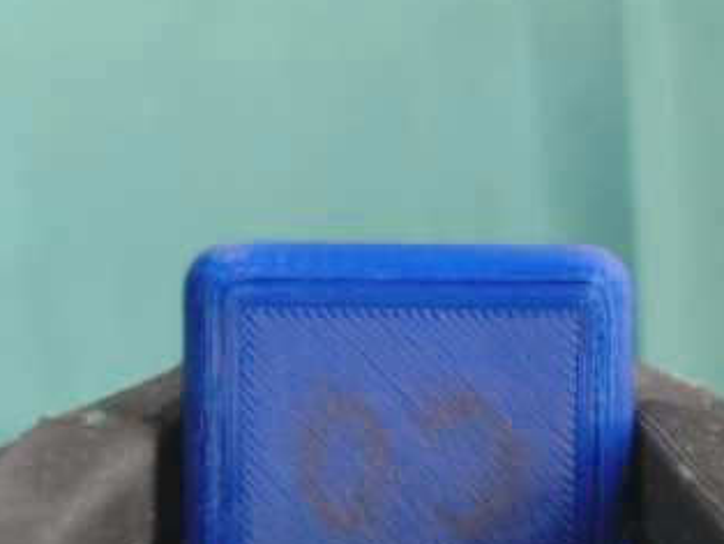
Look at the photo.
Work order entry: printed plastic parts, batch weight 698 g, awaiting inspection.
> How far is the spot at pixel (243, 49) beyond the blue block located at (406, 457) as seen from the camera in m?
0.344 m
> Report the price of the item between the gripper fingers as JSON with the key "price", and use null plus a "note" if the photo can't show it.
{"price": null, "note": "The price can't be told from the photo."}
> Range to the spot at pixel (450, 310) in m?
0.139 m
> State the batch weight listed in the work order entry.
The batch weight listed is 698 g.
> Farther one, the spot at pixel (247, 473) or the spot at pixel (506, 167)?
the spot at pixel (506, 167)
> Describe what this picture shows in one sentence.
A blue plastic piece with rounded corners and faint brownish round markings sits between two dark gripper fingers, in front of a pale blue-green backdrop.
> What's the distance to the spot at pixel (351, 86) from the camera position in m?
0.477 m
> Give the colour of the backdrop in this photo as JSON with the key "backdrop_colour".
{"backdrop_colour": "pale blue-green"}
